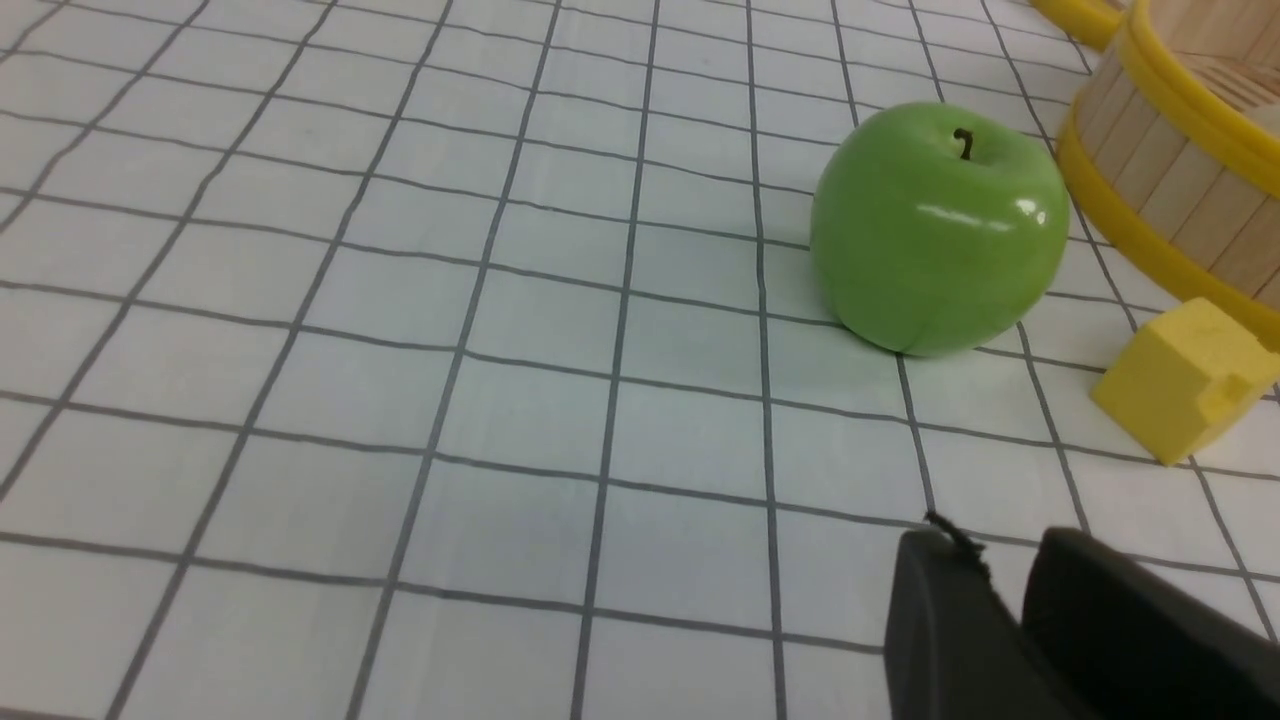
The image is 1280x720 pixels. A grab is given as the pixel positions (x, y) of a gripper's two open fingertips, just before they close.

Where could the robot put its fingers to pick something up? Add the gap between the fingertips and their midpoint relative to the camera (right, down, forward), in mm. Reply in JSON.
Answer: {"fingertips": [[804, 177], [1070, 290]], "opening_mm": 90, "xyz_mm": [92, -45, 290]}

